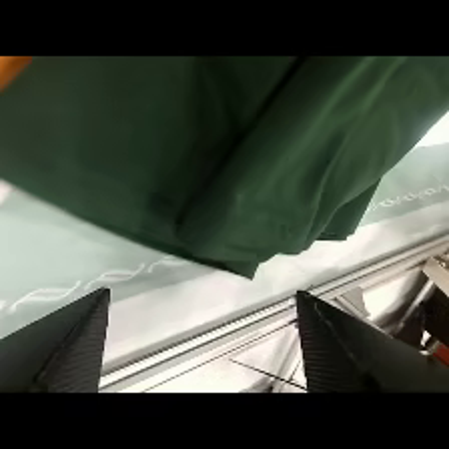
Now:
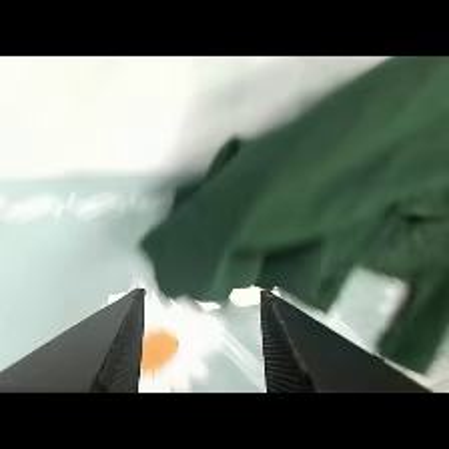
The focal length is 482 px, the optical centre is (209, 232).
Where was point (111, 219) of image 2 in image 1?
out of view
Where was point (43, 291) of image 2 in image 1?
out of view
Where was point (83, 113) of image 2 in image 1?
out of view
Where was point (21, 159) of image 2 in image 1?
out of view
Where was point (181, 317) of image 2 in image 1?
out of view
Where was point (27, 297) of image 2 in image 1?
out of view
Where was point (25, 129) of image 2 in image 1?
out of view
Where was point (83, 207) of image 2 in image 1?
out of view
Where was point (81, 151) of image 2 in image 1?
out of view
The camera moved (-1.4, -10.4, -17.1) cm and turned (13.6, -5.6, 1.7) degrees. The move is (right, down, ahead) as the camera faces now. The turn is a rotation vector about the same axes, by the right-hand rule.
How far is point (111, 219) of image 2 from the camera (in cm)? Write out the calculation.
Match in image 1: out of view, so can't triangulate
Depth by eye ≈ 27.2 cm
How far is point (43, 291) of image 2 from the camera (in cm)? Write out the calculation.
Match in image 1: out of view, so can't triangulate
Depth by eye ≈ 26.8 cm
